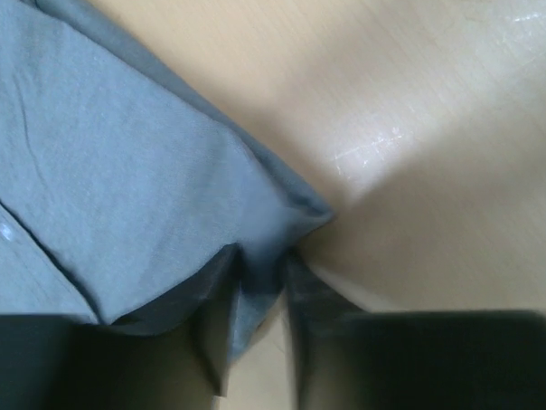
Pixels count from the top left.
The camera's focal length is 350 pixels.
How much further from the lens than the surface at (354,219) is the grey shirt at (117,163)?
0.028 meters
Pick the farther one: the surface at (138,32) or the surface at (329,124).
the surface at (138,32)
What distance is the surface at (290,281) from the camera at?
0.101 meters
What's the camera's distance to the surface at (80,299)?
0.189 meters
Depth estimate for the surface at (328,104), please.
0.131 meters
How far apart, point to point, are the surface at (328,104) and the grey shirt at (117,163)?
0.099 meters
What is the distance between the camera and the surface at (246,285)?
0.147 meters
